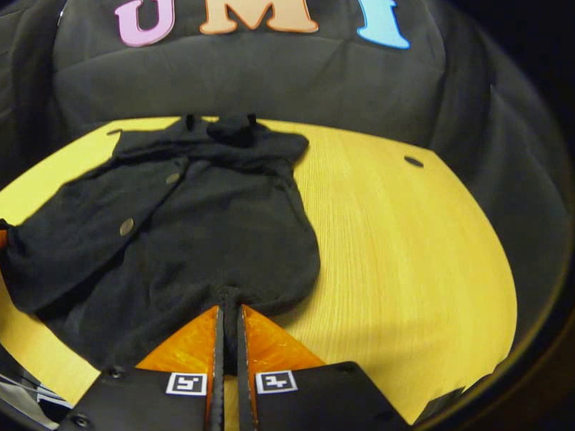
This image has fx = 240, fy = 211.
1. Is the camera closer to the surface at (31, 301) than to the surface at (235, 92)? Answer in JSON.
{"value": true}
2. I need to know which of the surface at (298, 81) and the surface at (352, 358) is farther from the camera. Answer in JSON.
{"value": "surface at (298, 81)"}
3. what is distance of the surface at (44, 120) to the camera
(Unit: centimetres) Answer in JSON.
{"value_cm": 59.8}
